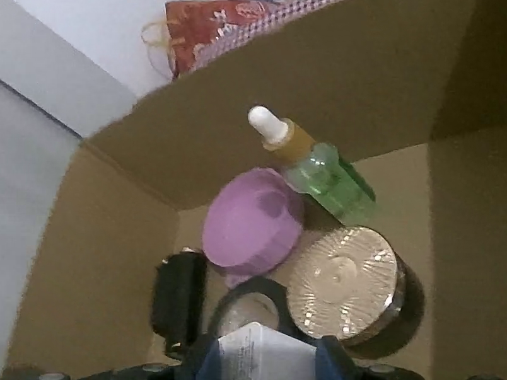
If you read the image row by row starting at the top edge, which of the green dropper bottle located at (312, 166) or the black tape roll comes up first?

the green dropper bottle

If this photo were flipped upside down, would the green dropper bottle located at (312, 166) appear above the black tape roll?

no

